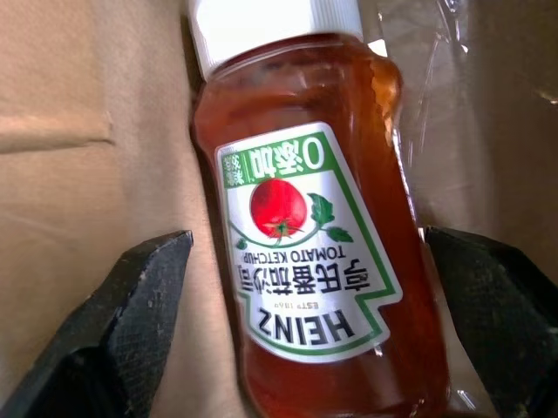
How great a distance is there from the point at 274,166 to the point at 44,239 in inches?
2.25

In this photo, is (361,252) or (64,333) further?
(361,252)

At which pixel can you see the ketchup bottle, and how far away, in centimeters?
[305, 245], 9.3 centimeters

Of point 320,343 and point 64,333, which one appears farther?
point 320,343

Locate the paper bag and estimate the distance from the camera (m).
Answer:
[79, 104], 0.084 m

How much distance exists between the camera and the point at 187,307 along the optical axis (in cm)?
10.6

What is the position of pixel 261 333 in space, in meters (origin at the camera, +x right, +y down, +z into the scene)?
(-0.003, 0.035, 0.095)

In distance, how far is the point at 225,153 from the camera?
3.91 inches

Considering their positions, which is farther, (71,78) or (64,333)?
(71,78)

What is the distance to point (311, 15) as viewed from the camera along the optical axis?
0.087m

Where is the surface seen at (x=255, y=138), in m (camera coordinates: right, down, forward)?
(-0.005, -0.019, 0.094)

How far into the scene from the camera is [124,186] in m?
0.093

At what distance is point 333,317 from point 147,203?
0.198 ft

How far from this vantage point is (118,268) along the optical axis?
0.073 meters

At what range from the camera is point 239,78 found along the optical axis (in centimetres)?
9.5

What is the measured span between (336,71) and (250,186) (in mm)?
37

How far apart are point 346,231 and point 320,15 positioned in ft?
0.185

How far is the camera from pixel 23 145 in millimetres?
76

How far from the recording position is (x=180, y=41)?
0.367ft
